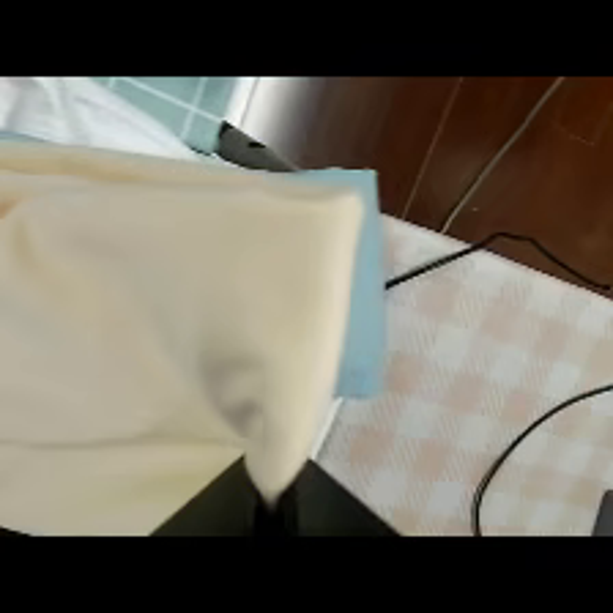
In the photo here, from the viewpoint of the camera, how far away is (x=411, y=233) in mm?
531

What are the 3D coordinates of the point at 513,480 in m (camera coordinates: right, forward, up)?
(0.257, 0.654, -0.146)

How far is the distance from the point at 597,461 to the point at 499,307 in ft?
0.807

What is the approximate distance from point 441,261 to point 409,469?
0.200m

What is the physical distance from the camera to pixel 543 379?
0.633 m

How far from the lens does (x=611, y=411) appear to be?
2.232 ft

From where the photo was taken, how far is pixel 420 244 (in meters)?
0.537

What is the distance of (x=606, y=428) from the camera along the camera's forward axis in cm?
68.5

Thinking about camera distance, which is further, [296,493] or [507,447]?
[507,447]

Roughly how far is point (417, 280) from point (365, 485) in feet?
0.643

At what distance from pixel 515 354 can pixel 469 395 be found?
0.062 meters

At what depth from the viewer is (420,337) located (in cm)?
56.1

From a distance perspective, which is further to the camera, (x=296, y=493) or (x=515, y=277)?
(x=515, y=277)

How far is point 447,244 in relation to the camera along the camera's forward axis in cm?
54.7

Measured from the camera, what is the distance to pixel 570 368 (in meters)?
0.643

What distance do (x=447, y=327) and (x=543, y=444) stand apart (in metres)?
0.195

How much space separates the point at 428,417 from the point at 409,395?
0.035m

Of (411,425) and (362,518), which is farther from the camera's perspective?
(411,425)

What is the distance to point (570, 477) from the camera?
2.251ft

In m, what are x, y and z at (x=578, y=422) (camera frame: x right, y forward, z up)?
(0.331, 0.666, -0.087)

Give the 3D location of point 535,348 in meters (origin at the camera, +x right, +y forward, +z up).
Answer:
(0.264, 0.617, -0.008)
